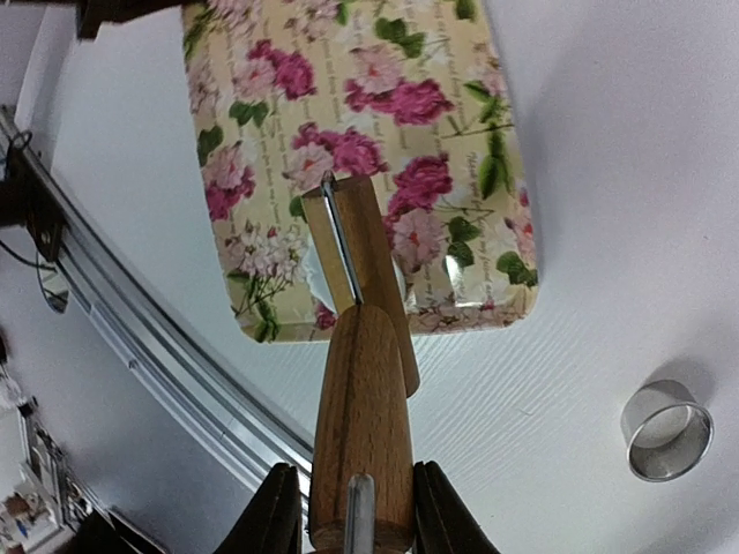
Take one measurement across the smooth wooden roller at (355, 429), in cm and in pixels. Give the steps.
Physical size ~ 2.4 cm
Opposite edges: (316, 429), (409, 429)
Size in pixels = 409 - 316 = 93 px
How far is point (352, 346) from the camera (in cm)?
12.3
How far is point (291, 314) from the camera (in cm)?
28.6
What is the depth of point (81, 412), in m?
0.46
